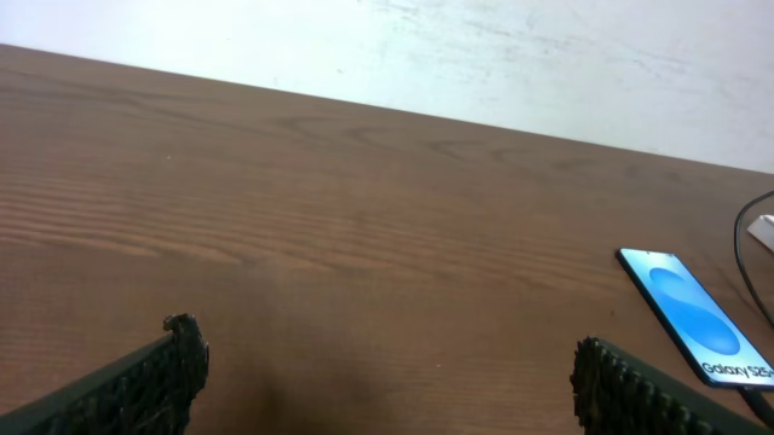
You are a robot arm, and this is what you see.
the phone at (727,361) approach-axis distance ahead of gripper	7 inches
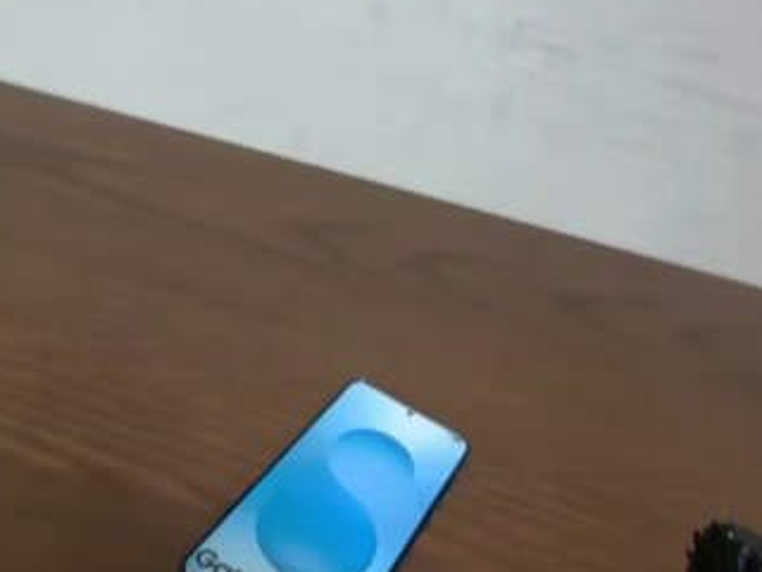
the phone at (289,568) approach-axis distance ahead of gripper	7 inches
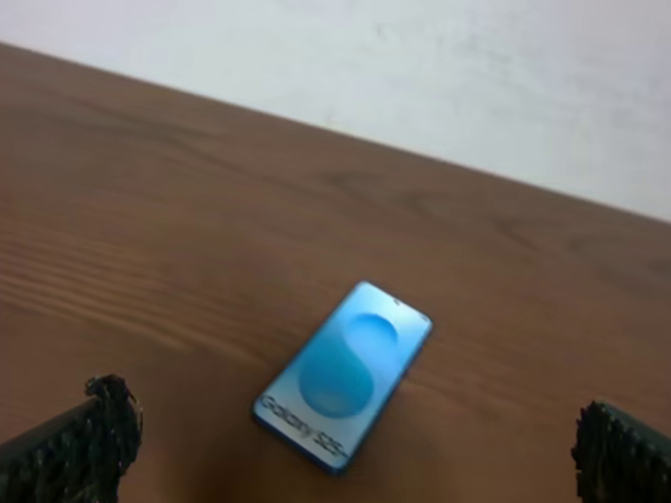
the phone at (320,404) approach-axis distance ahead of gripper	7 inches
